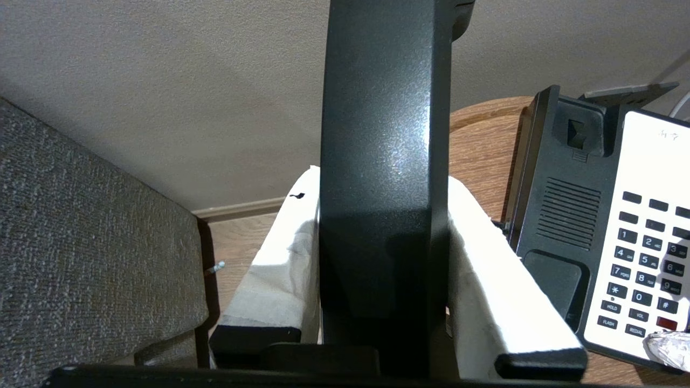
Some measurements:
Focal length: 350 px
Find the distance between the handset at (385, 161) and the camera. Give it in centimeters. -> Somewhere near 10.1 centimeters.
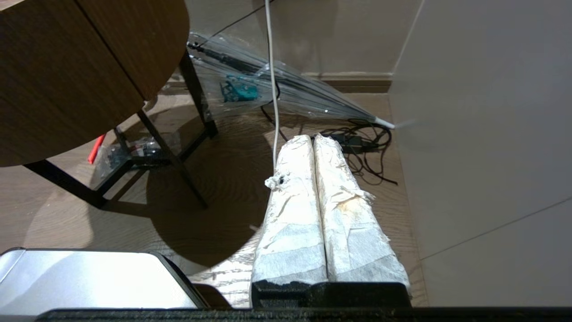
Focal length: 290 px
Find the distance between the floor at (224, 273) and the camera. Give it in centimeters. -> Somewhere near 67.3 centimeters.
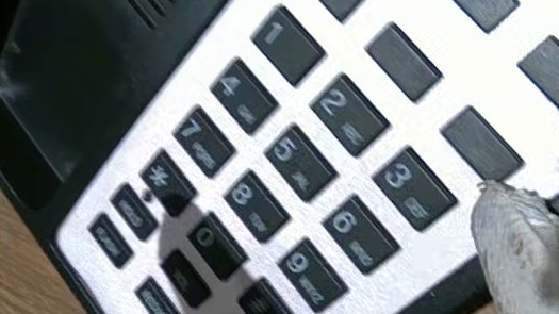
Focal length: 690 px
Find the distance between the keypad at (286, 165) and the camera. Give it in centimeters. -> Somewhere near 15.0 centimeters.
